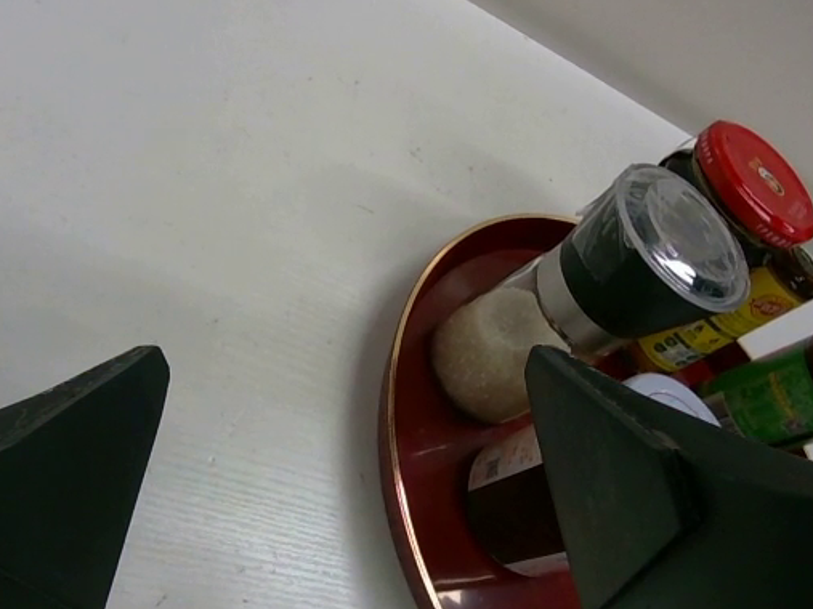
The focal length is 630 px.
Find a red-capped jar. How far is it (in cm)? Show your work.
Location: (730, 162)
Opposite edges: (699, 134), (795, 244)
Span in the image = √((795 − 699)² + (244 − 134)²) = 146 px
True span ≈ 6.1 cm
Distance = focal length × true span / span in the image = 630 × 6.1 / 146 = 26.3 cm
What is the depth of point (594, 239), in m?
0.226
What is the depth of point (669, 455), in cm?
8.2
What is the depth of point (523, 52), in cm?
52.1
